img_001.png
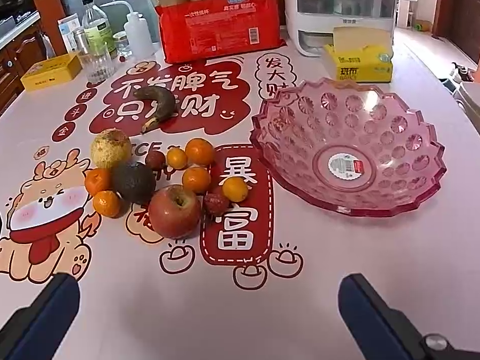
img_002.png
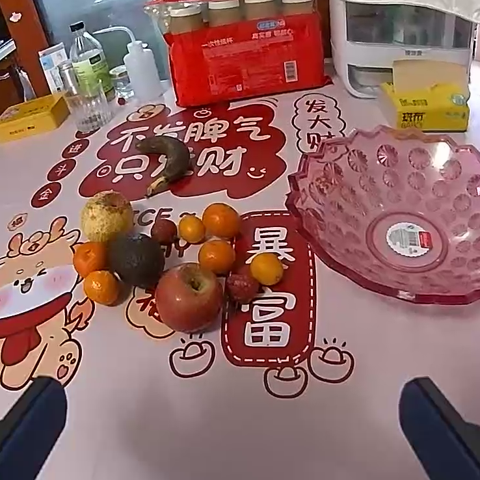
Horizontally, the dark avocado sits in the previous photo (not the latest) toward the left.
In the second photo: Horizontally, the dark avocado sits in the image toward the left.
